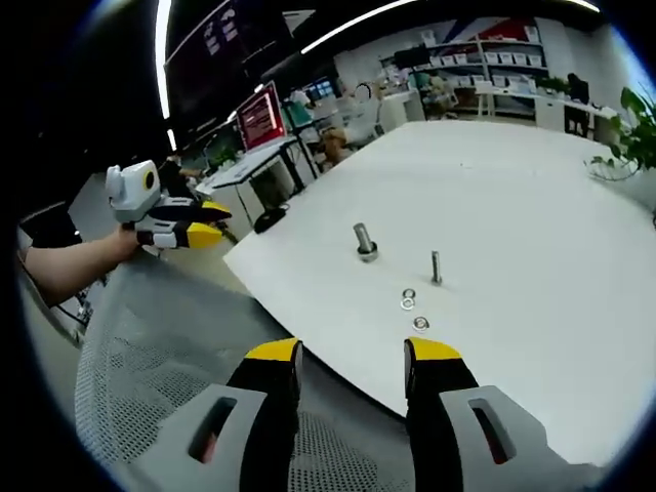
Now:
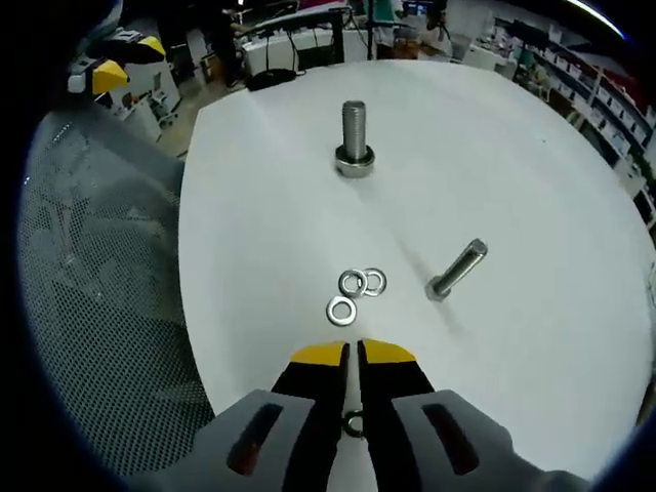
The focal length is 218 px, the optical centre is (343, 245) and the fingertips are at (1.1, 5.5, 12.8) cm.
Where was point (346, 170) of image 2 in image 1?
[367, 258]
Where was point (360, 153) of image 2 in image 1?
[370, 247]
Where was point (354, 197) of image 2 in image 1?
[377, 268]
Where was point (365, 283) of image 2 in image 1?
[409, 299]
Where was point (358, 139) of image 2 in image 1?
[367, 241]
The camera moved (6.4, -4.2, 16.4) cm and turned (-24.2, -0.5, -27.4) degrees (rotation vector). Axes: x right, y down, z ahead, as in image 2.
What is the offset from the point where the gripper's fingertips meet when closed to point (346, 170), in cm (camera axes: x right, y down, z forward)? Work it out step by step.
Match in image 1: (367, 258)
Lens distortion: small
Corrected for the turn = (367, 258) rotated by (24.2, 0.5, 27.4) degrees = (384, 177)
Shift in x = 384 - 346 = 38 px
Pixels from centre = 384 - 343 = 41 px
Depth = (focal length × move right - pixels from centre × move ahead) / shift = (218 × 6.4 - 41 × 16.4) / 38 = (1395.2 - 672.4) / 38 = 722.8 / 38 = 19.0 cm
Right of the camera ≈ 0.3 cm
Down from the camera ≈ -6.8 cm
Offset = (right, down, depth) - fingertips = (0.3, -6.8, 19.0) - (1.1, 5.5, 12.8) = (-0.8, -12.3, 6.2) cm
If I closed now, would that point be between the fingertips? no
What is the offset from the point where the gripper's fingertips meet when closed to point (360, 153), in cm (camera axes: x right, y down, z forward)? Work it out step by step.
Match in image 1: (370, 247)
Lens distortion: small
Corrected for the turn = (370, 247) rotated by (24.2, 0.5, 27.4) degrees = (393, 168)
Shift in x = 393 - 360 = 33 px
Pixels from centre = 393 - 343 = 50 px
Depth = (focal length × move right - pixels from centre × move ahead) / shift = (218 × 6.4 - 50 × 16.4) / 33 = (1395.2 - 820) / 33 = 575.2 / 33 = 17.4 cm
Right of the camera ≈ 1.4 cm
Down from the camera ≈ -7.9 cm
Offset = (right, down, depth) - fingertips = (1.4, -7.9, 17.4) - (1.1, 5.5, 12.8) = (0.3, -13.4, 4.6) cm
If I closed now, would that point be between the fingertips? no
